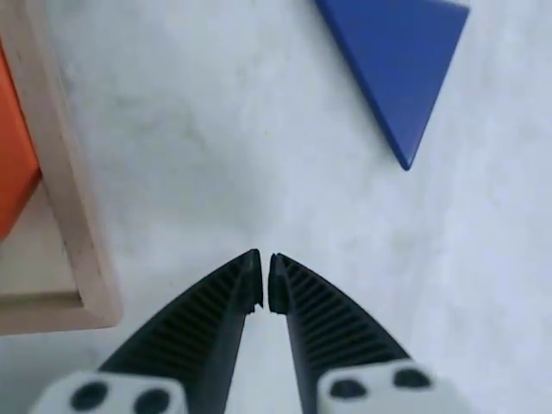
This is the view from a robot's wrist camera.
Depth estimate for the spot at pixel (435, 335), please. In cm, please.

about 15.0 cm

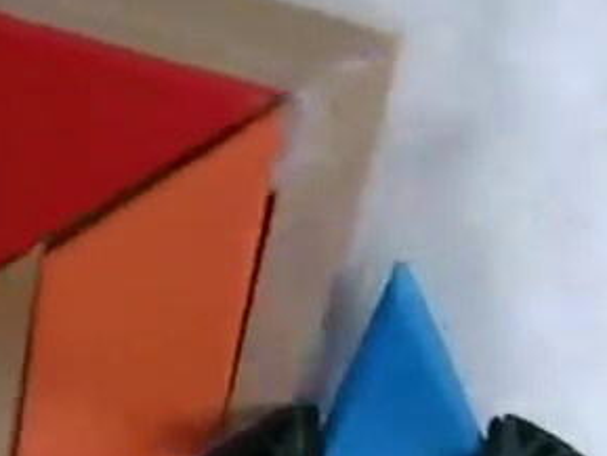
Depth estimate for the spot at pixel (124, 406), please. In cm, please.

about 11.9 cm

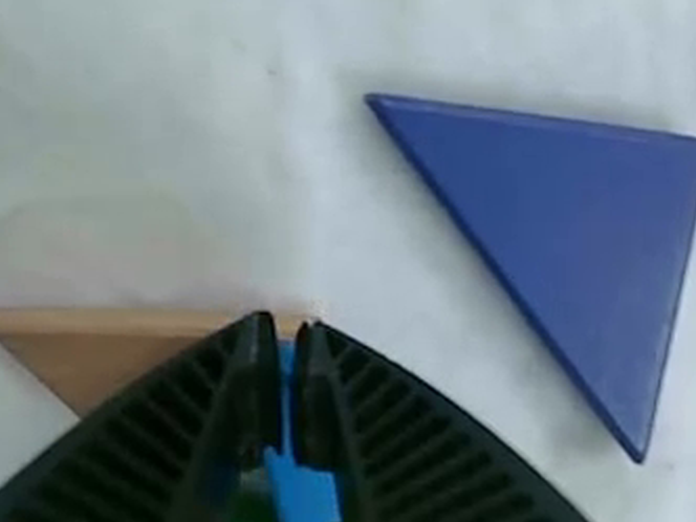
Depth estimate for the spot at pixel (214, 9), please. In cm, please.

about 12.7 cm

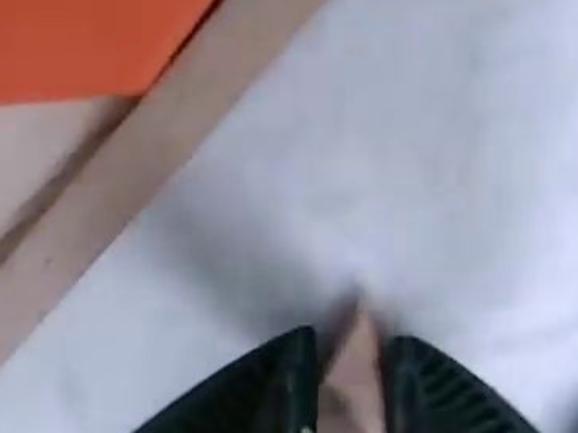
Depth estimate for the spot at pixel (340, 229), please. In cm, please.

about 11.1 cm

